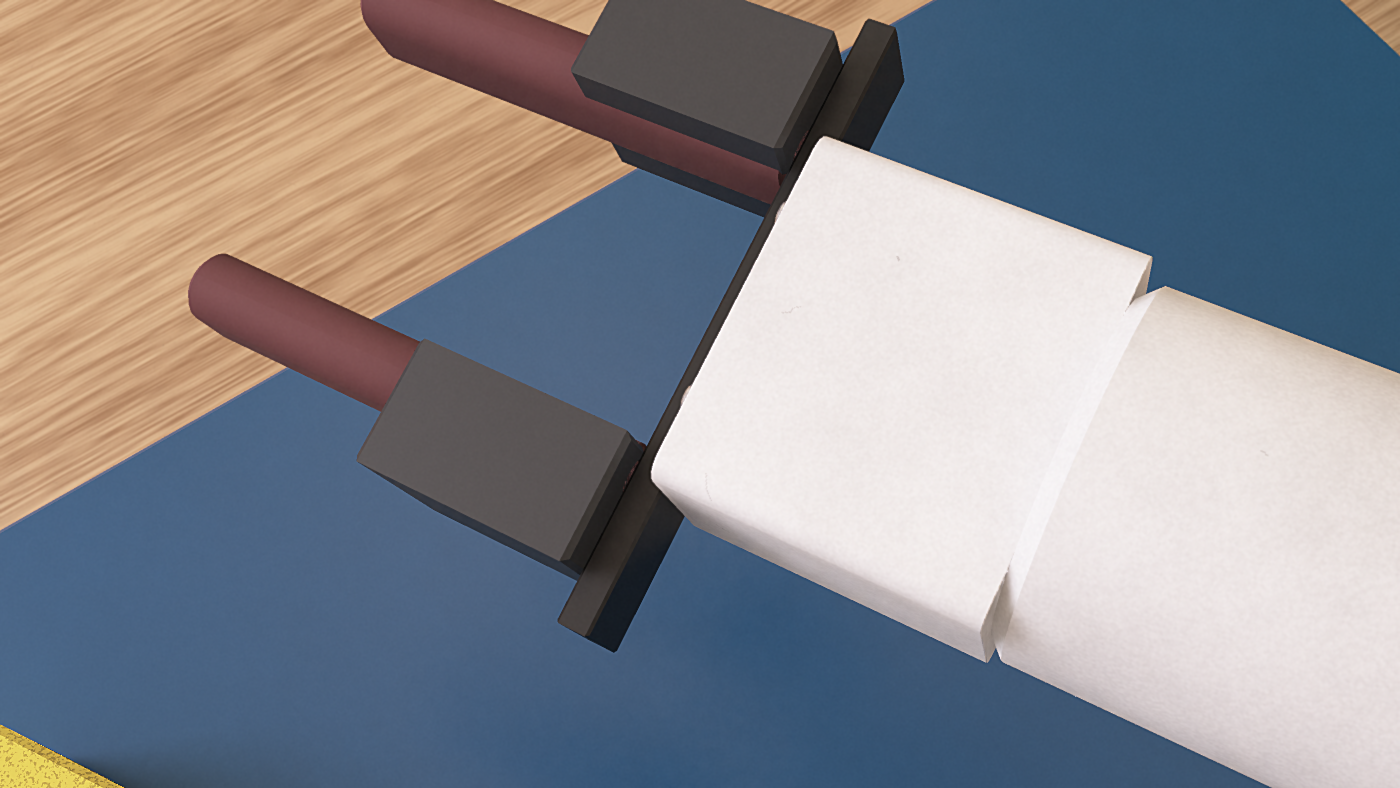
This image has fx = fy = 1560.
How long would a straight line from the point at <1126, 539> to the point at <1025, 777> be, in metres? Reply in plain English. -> approx 0.186 m
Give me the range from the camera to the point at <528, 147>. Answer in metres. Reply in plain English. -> 1.506 m.
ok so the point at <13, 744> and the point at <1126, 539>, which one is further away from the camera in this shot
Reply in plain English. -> I'd go with the point at <13, 744>.
